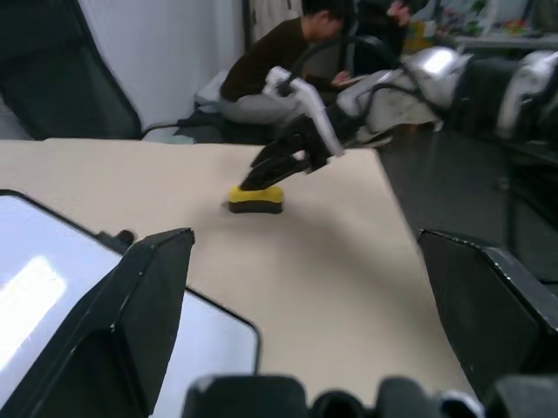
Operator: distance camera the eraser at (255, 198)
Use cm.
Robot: 41.6 centimeters
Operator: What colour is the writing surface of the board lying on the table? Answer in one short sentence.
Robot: The board's surface is white.
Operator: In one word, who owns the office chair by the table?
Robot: Unknown
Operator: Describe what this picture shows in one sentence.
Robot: A black robotic hand reaches down to a yellow and black eraser on a pale table beside a whiteboard, with people sitting in the background.
